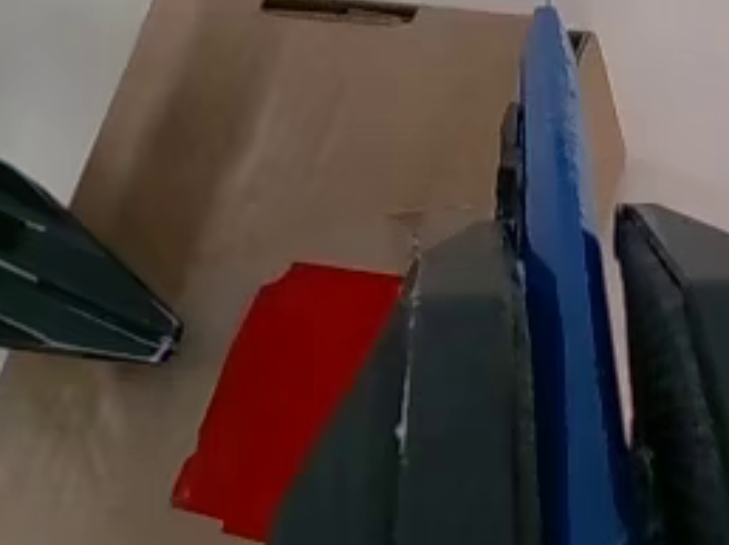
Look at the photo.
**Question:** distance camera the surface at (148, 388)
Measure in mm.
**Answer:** 202 mm

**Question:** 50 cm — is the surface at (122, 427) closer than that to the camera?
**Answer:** Yes

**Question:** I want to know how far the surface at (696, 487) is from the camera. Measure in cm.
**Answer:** 6.5 cm

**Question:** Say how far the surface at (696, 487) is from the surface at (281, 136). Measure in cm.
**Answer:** 15.9 cm

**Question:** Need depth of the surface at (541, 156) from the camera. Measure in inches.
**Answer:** 3.8 in

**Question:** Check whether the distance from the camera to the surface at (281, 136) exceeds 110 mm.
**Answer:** Yes

